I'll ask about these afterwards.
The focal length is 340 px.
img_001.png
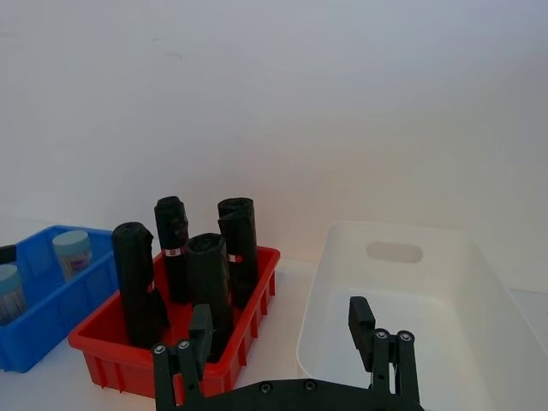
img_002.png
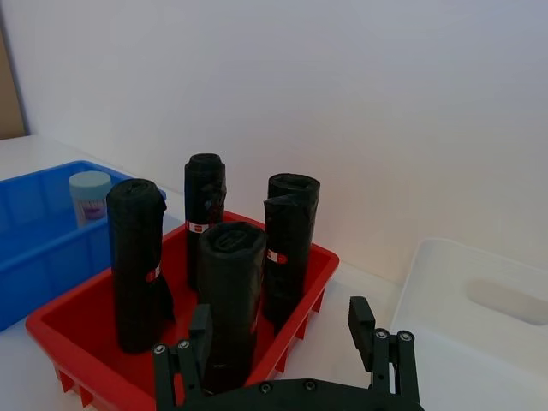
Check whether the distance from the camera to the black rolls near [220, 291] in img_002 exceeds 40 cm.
No.

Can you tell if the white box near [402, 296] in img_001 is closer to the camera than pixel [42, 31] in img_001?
Yes.

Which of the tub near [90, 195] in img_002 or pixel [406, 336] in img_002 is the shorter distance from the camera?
Pixel [406, 336] in img_002.

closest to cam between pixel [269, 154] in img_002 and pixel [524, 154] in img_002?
Pixel [524, 154] in img_002.

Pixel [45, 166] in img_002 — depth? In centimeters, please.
63.8 cm.

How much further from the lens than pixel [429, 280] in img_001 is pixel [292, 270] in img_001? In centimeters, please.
10.4 cm.

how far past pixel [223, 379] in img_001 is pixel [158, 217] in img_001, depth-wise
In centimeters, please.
12.6 cm.

